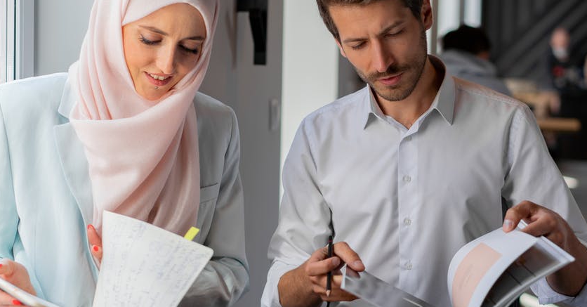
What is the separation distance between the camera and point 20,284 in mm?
1335

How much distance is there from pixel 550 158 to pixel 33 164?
3.34ft

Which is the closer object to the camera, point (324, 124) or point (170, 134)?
point (170, 134)

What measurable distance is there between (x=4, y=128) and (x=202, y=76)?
0.35 meters

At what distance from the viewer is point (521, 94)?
7.98 m

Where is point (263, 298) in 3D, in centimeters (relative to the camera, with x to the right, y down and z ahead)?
(-6, 30, 177)

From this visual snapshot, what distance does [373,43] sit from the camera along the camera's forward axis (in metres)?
1.67

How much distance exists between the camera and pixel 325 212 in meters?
1.88

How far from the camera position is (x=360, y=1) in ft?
5.49

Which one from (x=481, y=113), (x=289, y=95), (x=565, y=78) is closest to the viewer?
(x=481, y=113)

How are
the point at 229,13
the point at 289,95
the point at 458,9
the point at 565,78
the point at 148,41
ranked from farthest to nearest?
the point at 565,78, the point at 458,9, the point at 289,95, the point at 229,13, the point at 148,41

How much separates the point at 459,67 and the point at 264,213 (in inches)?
70.2

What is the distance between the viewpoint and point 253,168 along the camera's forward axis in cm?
260

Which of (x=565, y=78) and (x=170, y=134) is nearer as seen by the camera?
(x=170, y=134)

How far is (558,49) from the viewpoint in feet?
37.8

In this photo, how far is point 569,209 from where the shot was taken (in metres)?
1.74

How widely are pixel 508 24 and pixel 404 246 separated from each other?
11.6m

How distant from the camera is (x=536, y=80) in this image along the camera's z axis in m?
12.7

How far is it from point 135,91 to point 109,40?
99 millimetres

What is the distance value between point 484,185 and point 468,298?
0.58 metres

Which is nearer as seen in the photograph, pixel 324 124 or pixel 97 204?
pixel 97 204

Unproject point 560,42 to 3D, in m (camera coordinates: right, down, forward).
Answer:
(3.54, -1.47, 11.45)

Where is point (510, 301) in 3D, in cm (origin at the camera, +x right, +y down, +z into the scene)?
(30, 20, 118)
